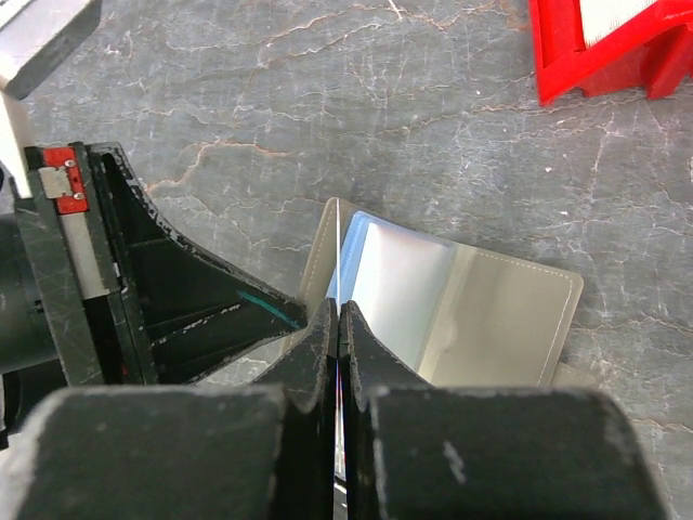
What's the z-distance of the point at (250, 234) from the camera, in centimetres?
About 30.8 centimetres

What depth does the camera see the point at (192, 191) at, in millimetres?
About 333 millimetres

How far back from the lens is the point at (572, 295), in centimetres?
About 22.6 centimetres

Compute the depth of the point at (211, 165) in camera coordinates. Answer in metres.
About 0.328 metres

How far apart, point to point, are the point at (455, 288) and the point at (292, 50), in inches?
About 8.2 inches

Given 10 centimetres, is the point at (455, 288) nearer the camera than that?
No

